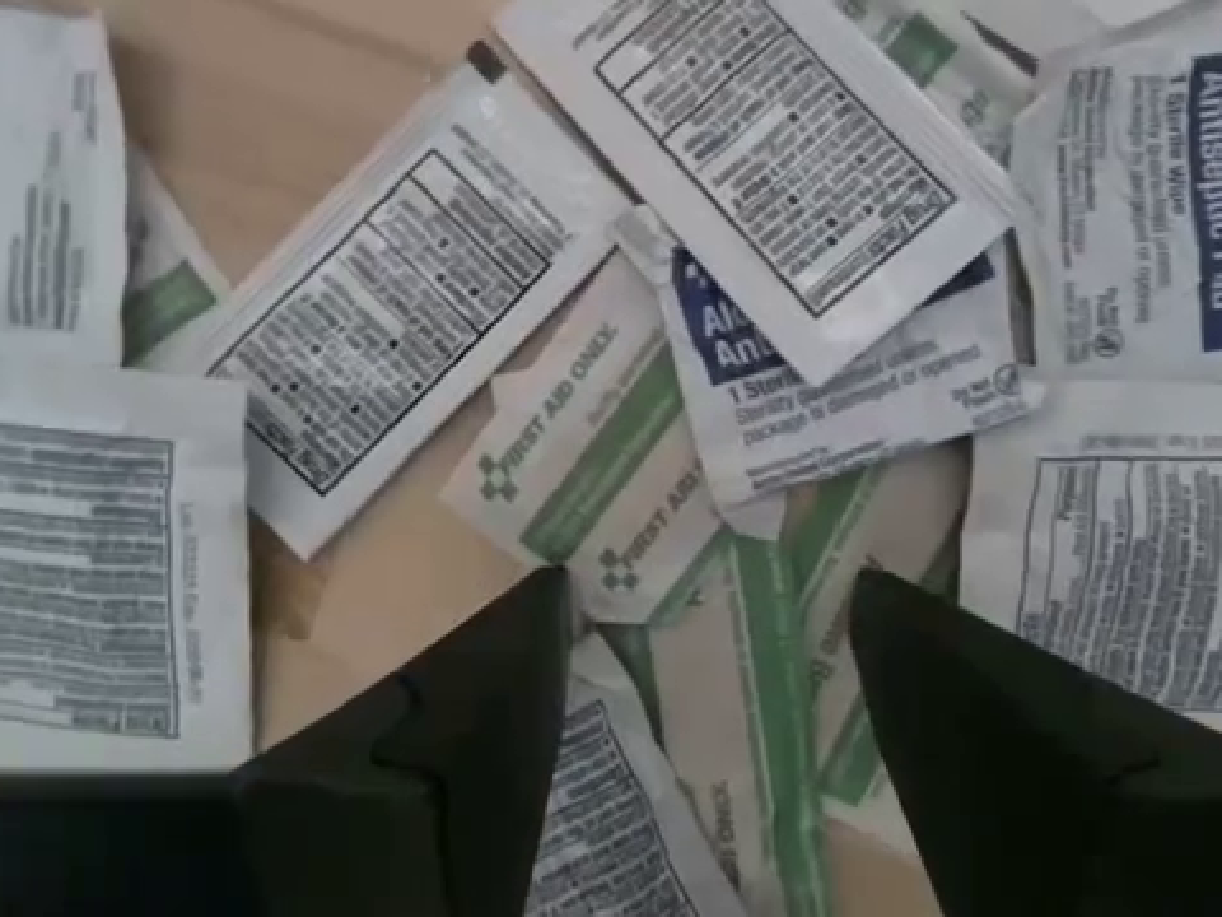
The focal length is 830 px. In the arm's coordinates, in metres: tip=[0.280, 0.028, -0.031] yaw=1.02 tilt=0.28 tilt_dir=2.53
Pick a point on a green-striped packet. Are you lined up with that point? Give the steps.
Green-striped packet: at (726, 627)
Going straight down, the gripper lands at: (715, 600)
Offset right in the image ~ -0.001 m
Offset up in the image ~ 0.002 m
Image right, in the arm's axes = (cos(yaw), sin(yaw)) = (cos(1.02), sin(1.02)) = (0.523, 0.852)
Image up, in the arm's axes = (-sin(yaw), cos(yaw)) = (-0.852, 0.523)
Move = offset right * image right + offset up * image up = -0.001 * (0.523, 0.852) + 0.002 * (-0.852, 0.523) = (-0.002, 0.000) m
Target = tip + move = (0.280, 0.028) + (-0.002, 0.000) = (0.278, 0.028) m
Distance to move = sqrt((-0.002)**2 + 0.000**2) = 0.002 m
Lined up (within 0.02 m)? 0.002 < 0.02, so yes
